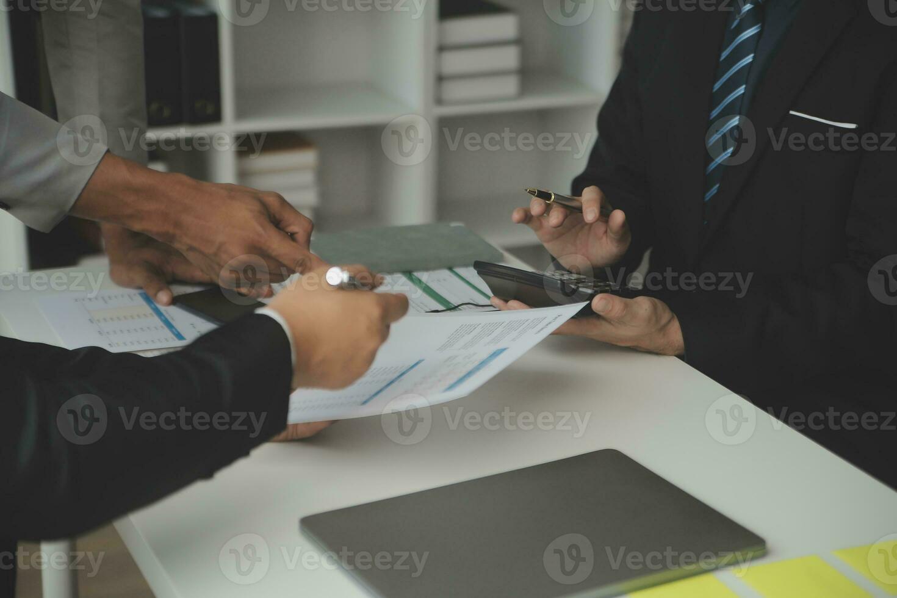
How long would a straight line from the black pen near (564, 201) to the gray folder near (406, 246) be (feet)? 0.8 ft
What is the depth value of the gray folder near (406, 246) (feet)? 6.3 ft
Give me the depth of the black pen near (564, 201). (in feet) 5.9 ft
